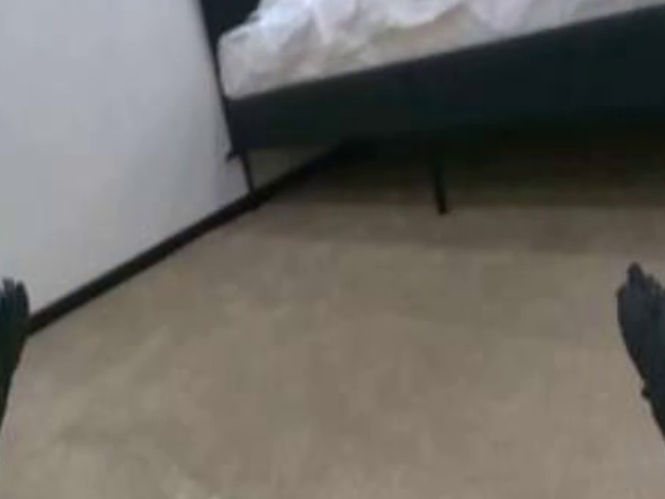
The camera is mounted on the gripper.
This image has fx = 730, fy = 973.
1. If I'm looking through this camera, how far away is point 501,408? (in feet)
Somewhere near 3.8 ft.
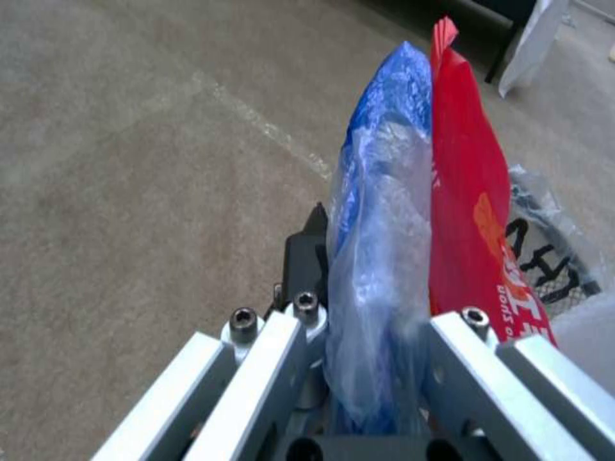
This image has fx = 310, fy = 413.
2. If I'm looking through this camera, how far away is point 292,32? (in feet)
Somewhere near 3.5 ft.
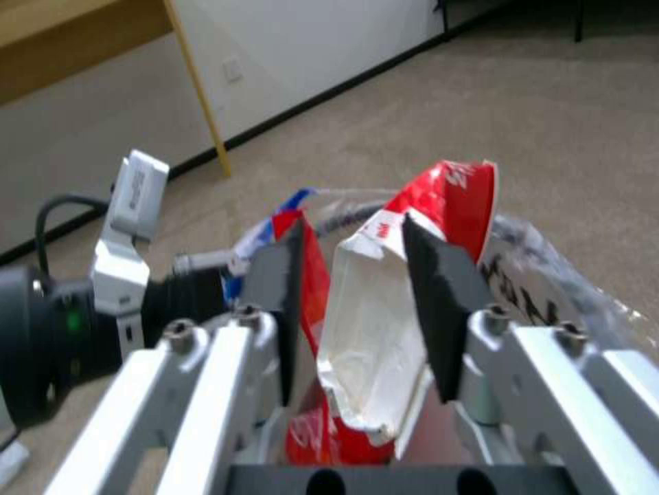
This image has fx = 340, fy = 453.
3. If I'm looking through this camera, how far away is point 601,176? (in feet)
Somewhere near 2.6 ft.
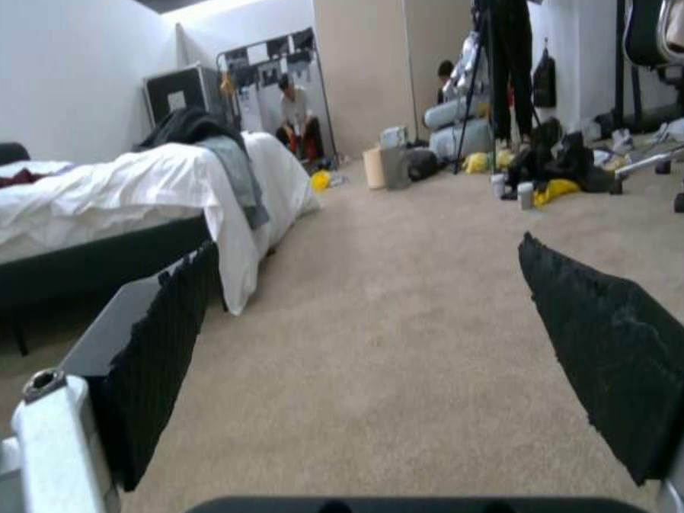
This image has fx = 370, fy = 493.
4. If I'm looking through this camera, how far away is point 397,97? (in feet)
Somewhere near 17.4 ft.
